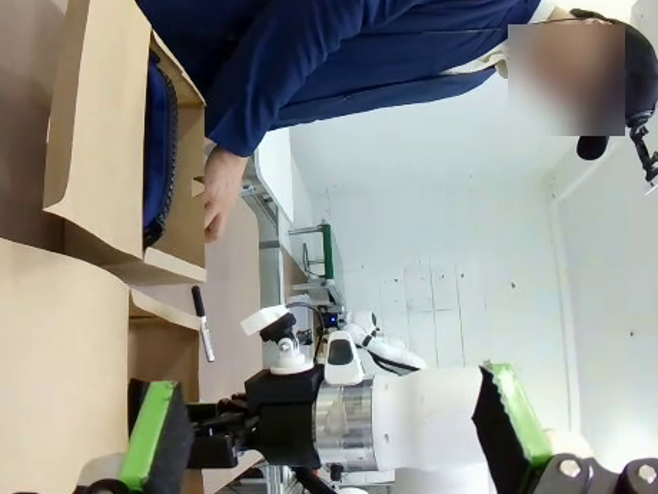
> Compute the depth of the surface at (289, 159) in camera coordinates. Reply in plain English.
Around 2.134 meters.
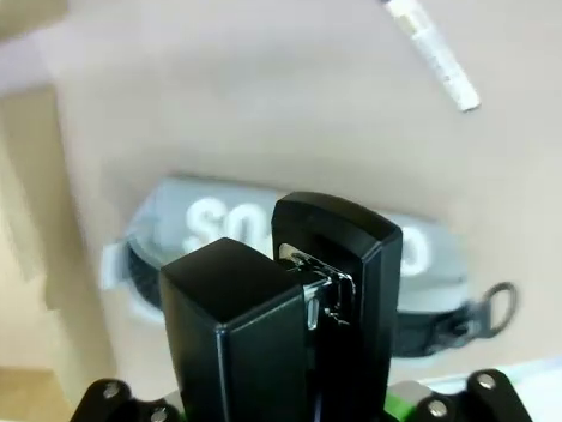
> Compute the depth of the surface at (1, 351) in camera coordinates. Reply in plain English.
Around 0.328 meters.
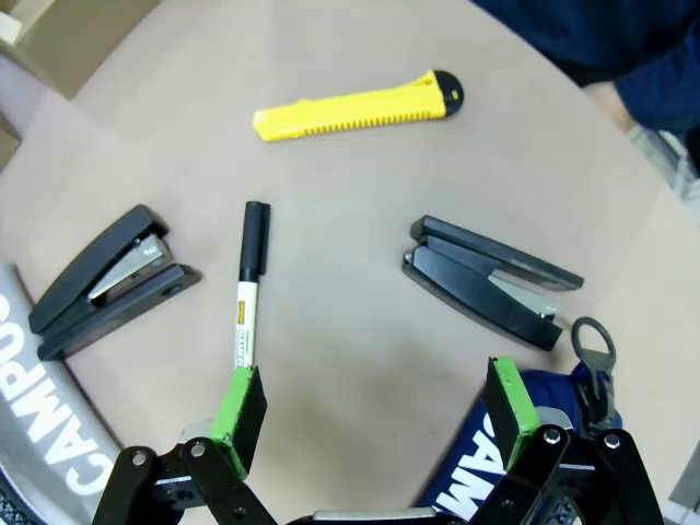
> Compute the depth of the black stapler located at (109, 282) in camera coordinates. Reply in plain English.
Around 0.208 meters.
